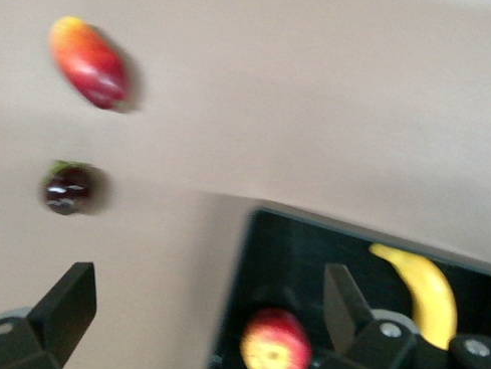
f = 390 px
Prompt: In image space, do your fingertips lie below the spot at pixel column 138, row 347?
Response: No.

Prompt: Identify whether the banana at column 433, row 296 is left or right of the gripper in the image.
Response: Right, as far as I can tell.

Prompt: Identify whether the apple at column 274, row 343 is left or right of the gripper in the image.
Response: Right, as far as I can tell.

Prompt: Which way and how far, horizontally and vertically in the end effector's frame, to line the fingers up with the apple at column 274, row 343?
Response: Go 2.1in to the right and 7.2in down.

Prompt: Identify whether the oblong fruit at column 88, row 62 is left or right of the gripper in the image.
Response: Left, as far as I can tell.

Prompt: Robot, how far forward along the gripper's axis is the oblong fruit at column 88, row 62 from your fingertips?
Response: Something like 11.2in.

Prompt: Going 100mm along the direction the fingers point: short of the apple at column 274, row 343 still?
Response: Yes.

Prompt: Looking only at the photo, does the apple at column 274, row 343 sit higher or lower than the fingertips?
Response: The apple at column 274, row 343 is lower in the photo.

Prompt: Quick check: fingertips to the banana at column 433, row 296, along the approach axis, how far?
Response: I'd say 9.9in.

